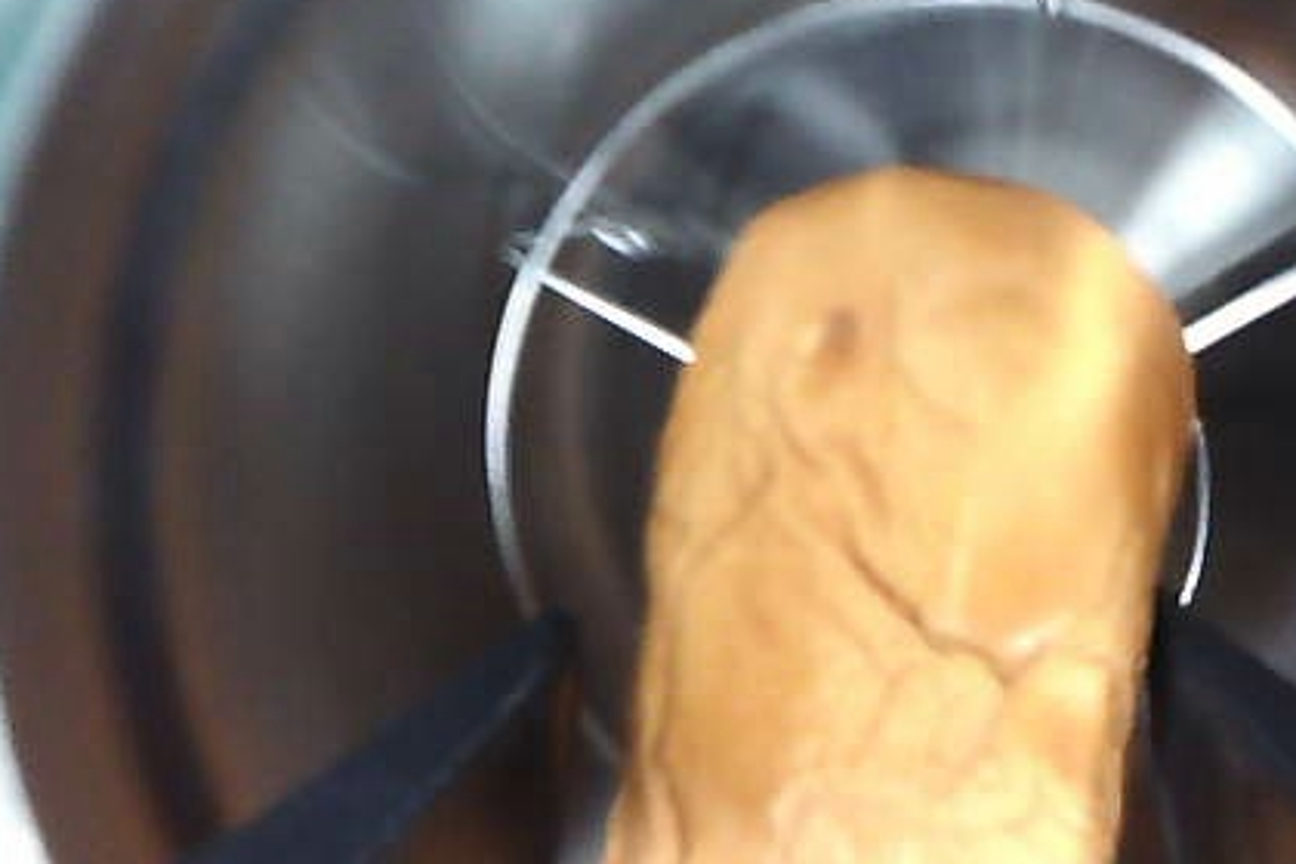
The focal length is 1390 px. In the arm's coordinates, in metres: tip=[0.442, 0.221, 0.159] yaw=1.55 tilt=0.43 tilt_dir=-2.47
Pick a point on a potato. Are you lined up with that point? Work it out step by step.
Potato: pixel (893, 606)
Spot straight below the gripper: (866, 653)
Error right in the image ≈ 0.006 m
Error up in the image ≈ 0.008 m
Image right, in the arm's axes = (cos(yaw), sin(yaw)) = (cos(1.55), sin(1.55)) = (0.021, 1.000)
Image up, in the arm's axes = (-sin(yaw), cos(yaw)) = (-1.000, 0.021)
Move = error right × image right + error up × image up = 0.006 × (0.021, 1.000) + 0.008 × (-1.000, 0.021) = (-0.008, 0.006) m
Goal = tip + move = (0.442, 0.221) + (-0.008, 0.006) = (0.434, 0.227) m
Distance to move = √((-0.008)² + 0.006²) = 0.010 m
Lined up (within 0.02 m)? 0.010 < 0.02, so yes
